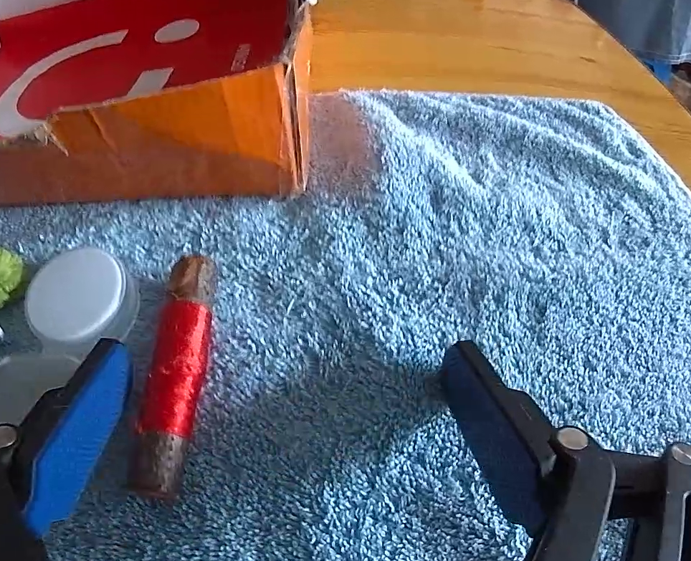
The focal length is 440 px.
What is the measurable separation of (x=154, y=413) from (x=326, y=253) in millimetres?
74

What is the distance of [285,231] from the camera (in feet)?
0.495

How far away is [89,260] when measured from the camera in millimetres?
127

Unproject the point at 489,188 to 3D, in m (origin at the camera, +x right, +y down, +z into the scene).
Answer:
(0.058, -0.035, 0.167)

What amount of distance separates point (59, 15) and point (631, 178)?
0.395 meters

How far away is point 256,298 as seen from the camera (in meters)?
0.136

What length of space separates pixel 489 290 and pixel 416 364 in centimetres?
3.6

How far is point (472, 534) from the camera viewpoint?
0.097m

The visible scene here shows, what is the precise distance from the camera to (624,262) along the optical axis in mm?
147

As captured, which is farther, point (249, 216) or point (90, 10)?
point (90, 10)

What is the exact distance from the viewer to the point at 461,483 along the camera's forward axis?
4.14 inches

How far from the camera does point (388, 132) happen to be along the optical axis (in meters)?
0.174

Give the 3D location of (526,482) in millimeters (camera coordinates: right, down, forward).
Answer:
(35, 39, 73)

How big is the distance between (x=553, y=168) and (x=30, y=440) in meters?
0.203

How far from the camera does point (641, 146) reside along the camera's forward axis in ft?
0.628

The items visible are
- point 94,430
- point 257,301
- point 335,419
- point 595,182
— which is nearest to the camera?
point 94,430

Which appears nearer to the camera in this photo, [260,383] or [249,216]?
[260,383]

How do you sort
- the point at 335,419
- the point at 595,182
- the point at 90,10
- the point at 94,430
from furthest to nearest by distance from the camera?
the point at 90,10, the point at 595,182, the point at 335,419, the point at 94,430

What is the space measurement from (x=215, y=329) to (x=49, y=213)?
0.096 m

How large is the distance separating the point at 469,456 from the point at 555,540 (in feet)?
0.187

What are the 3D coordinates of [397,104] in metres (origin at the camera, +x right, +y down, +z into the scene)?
(0.026, -0.082, 0.196)

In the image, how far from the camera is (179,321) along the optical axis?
11.5 centimetres

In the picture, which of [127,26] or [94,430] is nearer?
[94,430]
